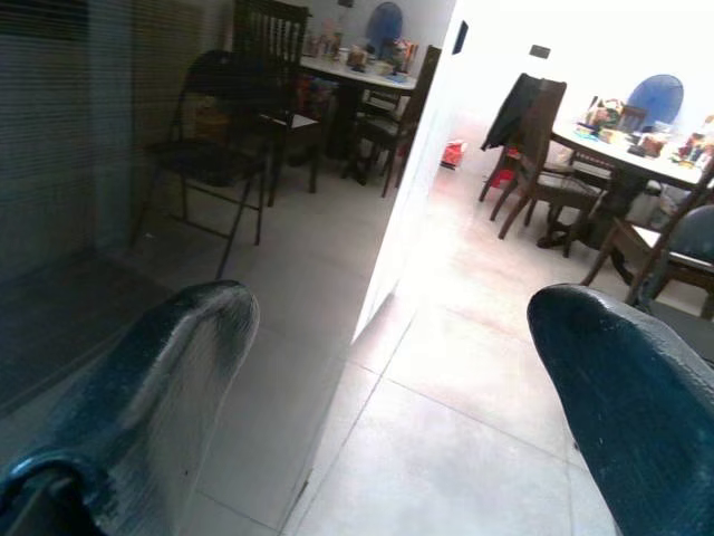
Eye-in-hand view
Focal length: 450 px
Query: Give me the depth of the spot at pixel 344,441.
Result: 109.0 cm.
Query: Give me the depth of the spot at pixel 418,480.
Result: 104.1 cm.
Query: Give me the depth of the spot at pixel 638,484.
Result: 6.8 cm.
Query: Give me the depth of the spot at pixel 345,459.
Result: 104.5 cm.
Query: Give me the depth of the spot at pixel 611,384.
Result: 7.5 cm.
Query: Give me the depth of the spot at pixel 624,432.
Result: 7.2 cm.
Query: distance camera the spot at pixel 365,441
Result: 110.5 cm.
